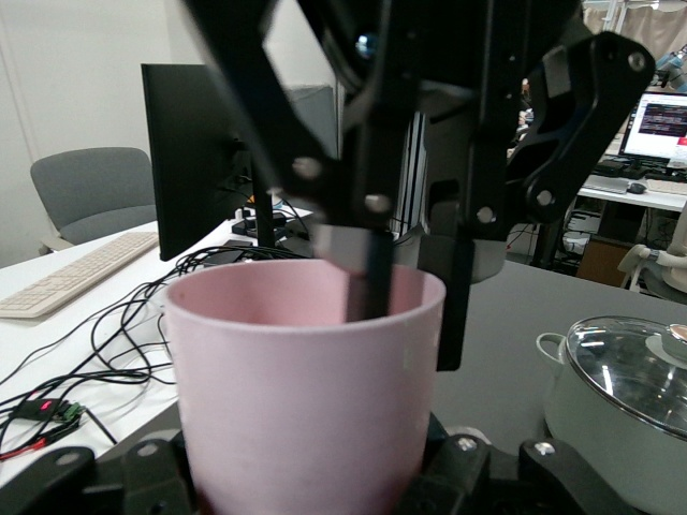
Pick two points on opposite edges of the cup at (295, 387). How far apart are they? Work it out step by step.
Real size: about 6.0 cm
Edges: (178, 387), (432, 387)
Size in the image = 432 - 178 = 254 px
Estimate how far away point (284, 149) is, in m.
0.107
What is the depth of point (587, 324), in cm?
58.9
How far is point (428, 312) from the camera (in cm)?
9.2
